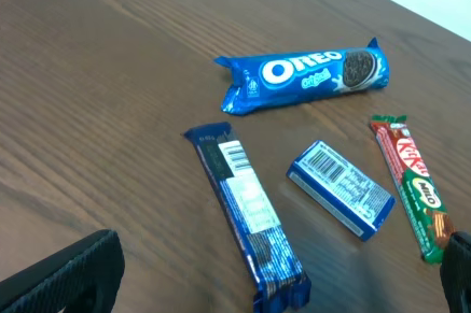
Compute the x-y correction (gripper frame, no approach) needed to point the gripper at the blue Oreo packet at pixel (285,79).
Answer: Right 0.2in and down 0.9in
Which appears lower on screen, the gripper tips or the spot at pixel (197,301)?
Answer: The spot at pixel (197,301)
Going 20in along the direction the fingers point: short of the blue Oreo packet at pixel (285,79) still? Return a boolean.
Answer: False
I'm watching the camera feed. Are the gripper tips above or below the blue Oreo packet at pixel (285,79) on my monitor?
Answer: Below
